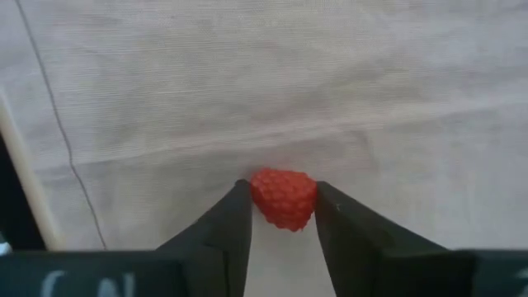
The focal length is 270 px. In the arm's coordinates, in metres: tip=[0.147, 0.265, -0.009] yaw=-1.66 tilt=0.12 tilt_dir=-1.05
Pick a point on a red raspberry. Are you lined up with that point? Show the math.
Red raspberry: pixel (285, 196)
Where the gripper would land: (289, 194)
Offset right in the picture: about -0.005 m
Offset up in the picture: about 0.006 m
Picture right, in the arm's axes = (cos(yaw), sin(yaw)) = (cos(-1.66), sin(-1.66)) = (-0.089, -0.996)
Picture up, in the arm's axes = (-sin(yaw), cos(yaw)) = (0.996, -0.089)
Move = offset right * picture right + offset up * picture up = -0.005 * (-0.089, -0.996) + 0.006 * (0.996, -0.089) = (0.006, 0.004) m
Goal = tip + move = (0.147, 0.265) + (0.006, 0.004) = (0.153, 0.269) m
Distance to move = sqrt(0.006^2 + 0.004^2) = 0.007 m
Lined up (within 0.02 m)? 0.007 < 0.02, so yes
